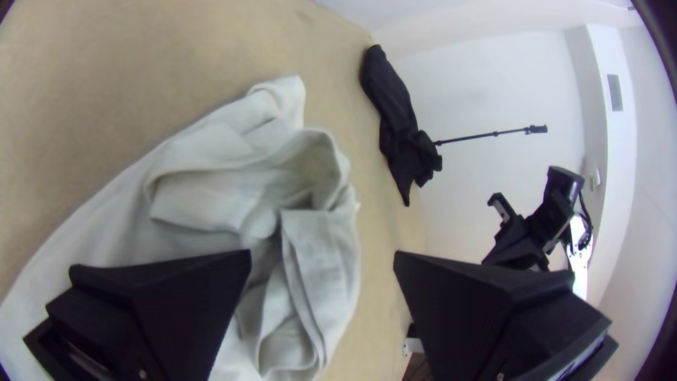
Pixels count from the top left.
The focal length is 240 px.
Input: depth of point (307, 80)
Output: 10.1 inches.
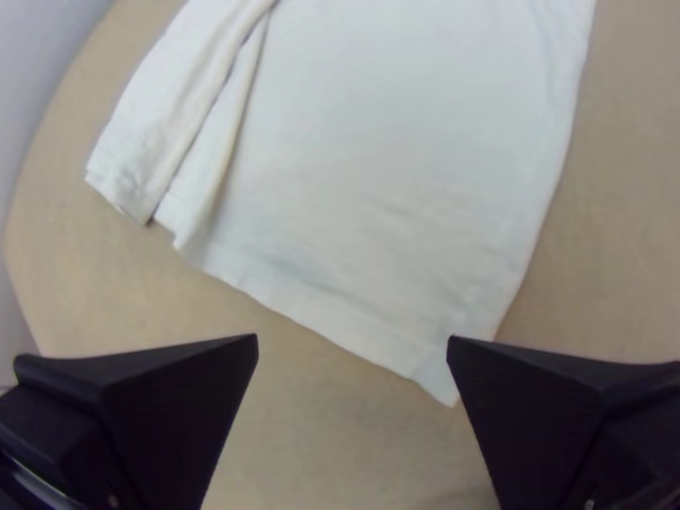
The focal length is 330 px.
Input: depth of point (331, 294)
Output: 7.0 inches.
